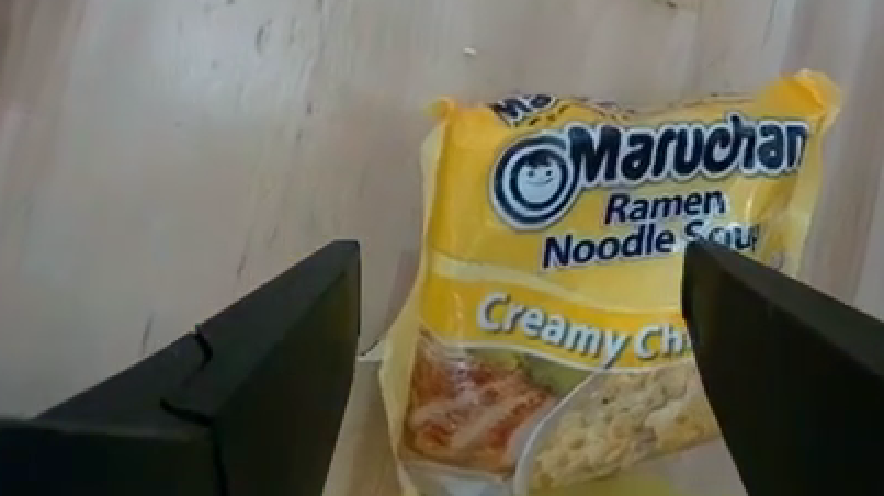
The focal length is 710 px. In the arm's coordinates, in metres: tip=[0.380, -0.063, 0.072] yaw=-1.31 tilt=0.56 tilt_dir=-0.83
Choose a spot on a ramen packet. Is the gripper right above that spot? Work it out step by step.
Ramen packet: pixel (621, 290)
Where the gripper would land: (344, 190)
Gap right in the picture ≈ 0.058 m
Gap up in the picture ≈ -0.025 m
Picture right, in the arm's axes = (cos(yaw), sin(yaw)) = (cos(-1.31), sin(-1.31)) = (0.258, -0.966)
Picture up, in the arm's axes = (-sin(yaw), cos(yaw)) = (0.966, 0.258)
Move = gap right * picture right + gap up * picture up = 0.058 * (0.258, -0.966) + (-0.025) * (0.966, 0.258) = (-0.009, -0.062) m
Target = tip + move = (0.380, -0.063) + (-0.009, -0.062) = (0.371, -0.125) m
Distance to move = sqrt((-0.009)^2 + (-0.062)^2) = 0.063 m
Lined up (within 0.02 m)? 0.063 >= 0.02, so no
